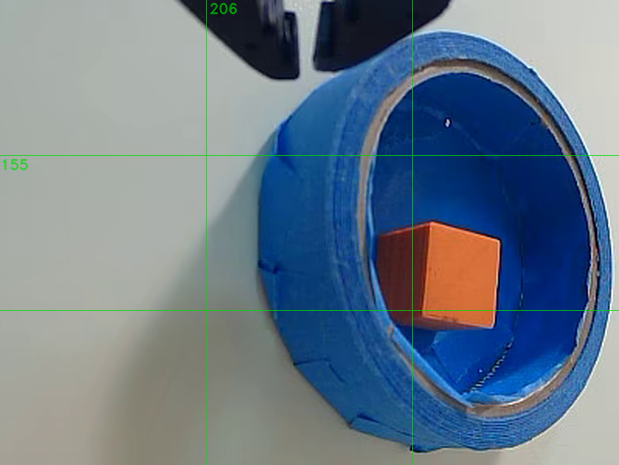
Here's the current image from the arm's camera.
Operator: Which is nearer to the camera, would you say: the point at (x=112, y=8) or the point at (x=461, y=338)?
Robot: point at (x=112, y=8)
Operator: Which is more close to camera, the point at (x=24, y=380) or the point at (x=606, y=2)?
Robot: point at (x=24, y=380)
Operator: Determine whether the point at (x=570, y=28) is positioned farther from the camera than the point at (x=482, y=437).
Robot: yes
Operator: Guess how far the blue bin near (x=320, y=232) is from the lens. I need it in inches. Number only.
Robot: 8.4
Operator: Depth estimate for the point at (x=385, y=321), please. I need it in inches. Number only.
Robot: 8.6
